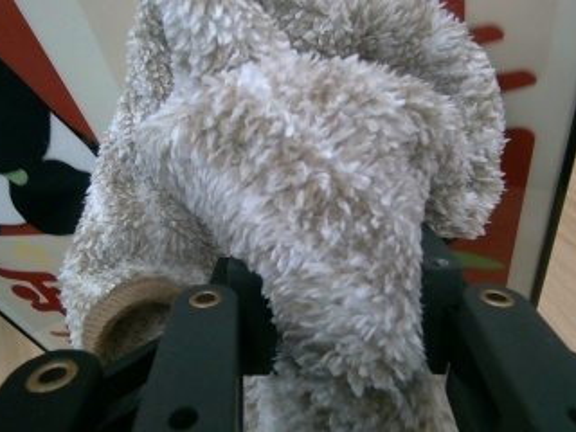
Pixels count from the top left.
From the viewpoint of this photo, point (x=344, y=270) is 7.3 centimetres away.
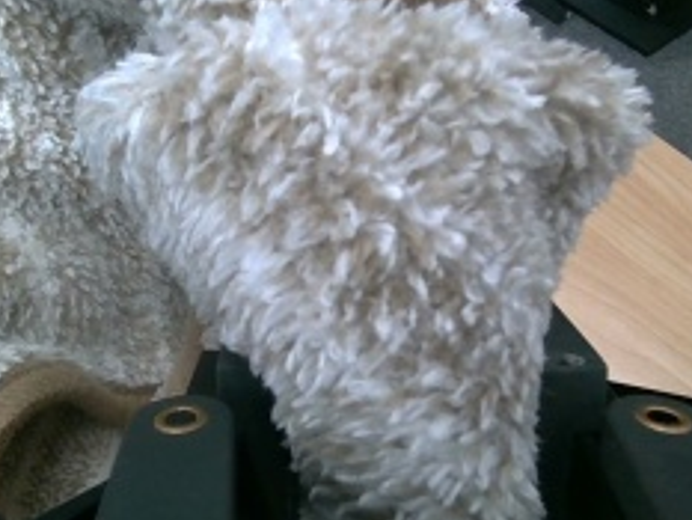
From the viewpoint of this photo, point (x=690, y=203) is 45.0 centimetres away.
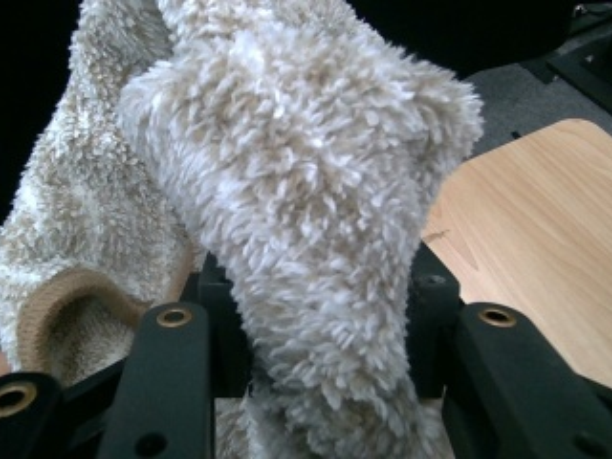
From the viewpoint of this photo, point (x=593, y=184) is 43.7 centimetres away.
